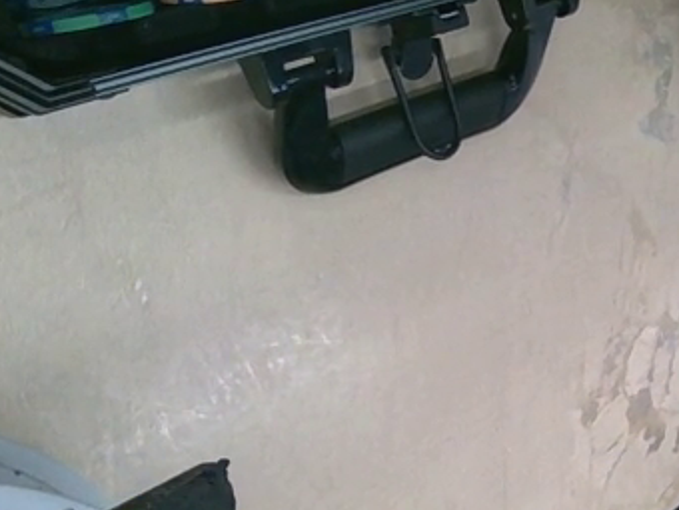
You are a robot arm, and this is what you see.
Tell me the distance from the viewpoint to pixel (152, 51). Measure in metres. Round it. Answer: Around 0.28 m.
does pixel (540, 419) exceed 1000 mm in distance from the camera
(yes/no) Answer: No.
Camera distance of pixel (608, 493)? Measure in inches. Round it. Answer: Around 19 in.
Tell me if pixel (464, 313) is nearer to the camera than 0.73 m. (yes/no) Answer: Yes.
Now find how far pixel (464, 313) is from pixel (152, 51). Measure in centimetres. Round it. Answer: Around 19 cm.
